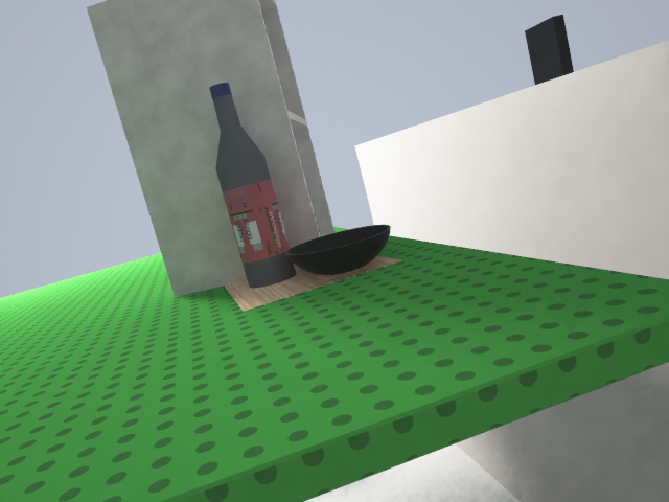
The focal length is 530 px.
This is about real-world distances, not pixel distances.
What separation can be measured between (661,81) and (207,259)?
2.365 feet

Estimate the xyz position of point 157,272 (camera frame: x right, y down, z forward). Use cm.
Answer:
(-44.7, 5.4, 131.1)

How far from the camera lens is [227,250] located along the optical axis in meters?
0.866

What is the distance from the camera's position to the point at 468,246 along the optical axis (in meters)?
1.435

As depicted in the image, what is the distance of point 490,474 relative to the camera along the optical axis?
1.728 metres

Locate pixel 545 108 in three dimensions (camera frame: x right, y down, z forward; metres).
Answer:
(0.389, -0.264, 1.013)

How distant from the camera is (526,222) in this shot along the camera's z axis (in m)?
1.168

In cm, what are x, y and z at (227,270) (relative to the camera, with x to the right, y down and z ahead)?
(-17.8, 3.2, 87.2)

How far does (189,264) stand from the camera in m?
0.874

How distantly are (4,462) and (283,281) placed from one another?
453mm

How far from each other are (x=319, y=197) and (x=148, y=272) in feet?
1.815

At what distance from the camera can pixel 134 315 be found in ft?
2.682

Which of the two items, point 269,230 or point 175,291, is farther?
point 175,291

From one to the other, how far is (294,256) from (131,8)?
474mm

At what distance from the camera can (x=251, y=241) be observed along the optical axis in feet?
2.527

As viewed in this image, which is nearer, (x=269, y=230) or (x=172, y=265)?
(x=269, y=230)

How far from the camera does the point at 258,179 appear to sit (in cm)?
76.3

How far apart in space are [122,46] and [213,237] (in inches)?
13.15

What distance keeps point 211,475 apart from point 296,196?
1.938 feet

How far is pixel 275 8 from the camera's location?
1.031 metres
